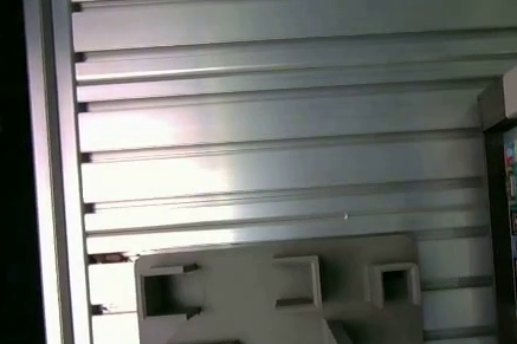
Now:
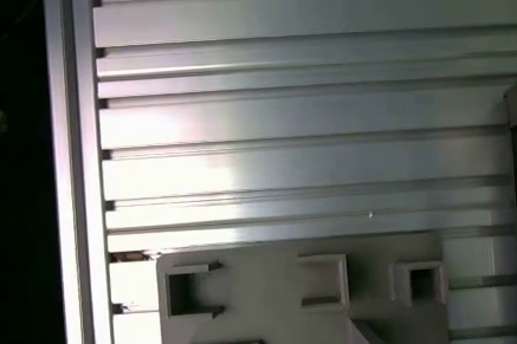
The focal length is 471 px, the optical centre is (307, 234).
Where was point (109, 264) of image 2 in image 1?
[88, 265]
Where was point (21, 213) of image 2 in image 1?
[15, 214]
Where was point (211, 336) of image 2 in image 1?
[187, 336]
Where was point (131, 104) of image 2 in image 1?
[112, 108]
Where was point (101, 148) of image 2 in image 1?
[80, 151]
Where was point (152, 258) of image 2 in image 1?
[130, 259]
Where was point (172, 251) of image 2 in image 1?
[151, 252]
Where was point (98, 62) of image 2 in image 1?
[77, 66]
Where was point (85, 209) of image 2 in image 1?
[65, 212]
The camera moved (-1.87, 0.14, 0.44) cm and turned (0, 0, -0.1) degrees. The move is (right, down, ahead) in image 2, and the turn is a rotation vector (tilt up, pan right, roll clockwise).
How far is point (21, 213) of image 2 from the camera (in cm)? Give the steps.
Same point in image 1: (15, 214)
Lens distortion: small
Without the rotation = (15, 214) rotated by (0, 0, 0.1) degrees = (15, 213)
Parallax in x = 15 − 21 = -6 px, too small to triangulate
Depth ≈ 116.8 cm
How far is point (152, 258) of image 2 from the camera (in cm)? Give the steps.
Same point in image 1: (130, 259)
Lens distortion: small
Without the rotation = (130, 259) rotated by (0, 0, 0.1) degrees = (130, 259)
Parallax in x = 130 − 152 = -22 px
Pixels from centre = 130 − 307 = -177 px
Depth = (focal length × move right − pixels from centre × move ahead) ÷ parallax = (471 × (-1.87) − (-177) × 0.44) ÷ (-22) = (-880.77 − (-77.88)) ÷ (-22) = -802.89 ÷ (-22) = 36.5 cm
